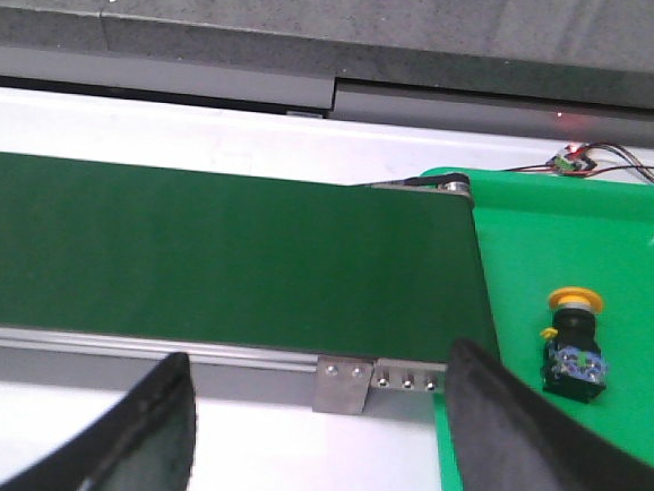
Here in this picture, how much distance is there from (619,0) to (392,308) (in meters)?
0.504

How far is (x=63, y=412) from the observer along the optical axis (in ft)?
1.184

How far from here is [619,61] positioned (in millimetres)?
535

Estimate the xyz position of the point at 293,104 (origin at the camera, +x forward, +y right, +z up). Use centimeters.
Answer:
(58.7, -3.5, 14.9)

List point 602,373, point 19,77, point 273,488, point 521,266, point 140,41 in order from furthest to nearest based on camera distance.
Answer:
point 19,77 > point 140,41 > point 521,266 > point 602,373 > point 273,488

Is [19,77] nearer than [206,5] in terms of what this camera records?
No

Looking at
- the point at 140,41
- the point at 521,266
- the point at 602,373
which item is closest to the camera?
the point at 602,373

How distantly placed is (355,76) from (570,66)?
0.199 meters

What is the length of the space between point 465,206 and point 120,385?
0.276 m

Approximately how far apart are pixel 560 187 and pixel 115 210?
1.232ft

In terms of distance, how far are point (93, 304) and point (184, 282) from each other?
0.055 m

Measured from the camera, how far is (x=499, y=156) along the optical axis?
0.573 m

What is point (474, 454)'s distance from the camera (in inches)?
3.88

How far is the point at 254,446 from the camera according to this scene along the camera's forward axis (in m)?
0.357

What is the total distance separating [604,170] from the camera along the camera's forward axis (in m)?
0.537

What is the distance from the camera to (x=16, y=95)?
56.4 centimetres

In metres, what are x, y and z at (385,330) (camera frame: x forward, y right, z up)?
(0.342, 0.036, -0.052)

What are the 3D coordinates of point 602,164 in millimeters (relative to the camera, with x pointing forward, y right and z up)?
(577, 281, 83)

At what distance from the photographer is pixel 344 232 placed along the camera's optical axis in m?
0.392

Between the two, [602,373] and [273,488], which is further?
[602,373]

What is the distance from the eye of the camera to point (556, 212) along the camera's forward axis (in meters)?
0.518

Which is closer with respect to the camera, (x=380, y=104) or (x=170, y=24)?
(x=170, y=24)

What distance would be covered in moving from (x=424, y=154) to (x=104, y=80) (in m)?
0.337
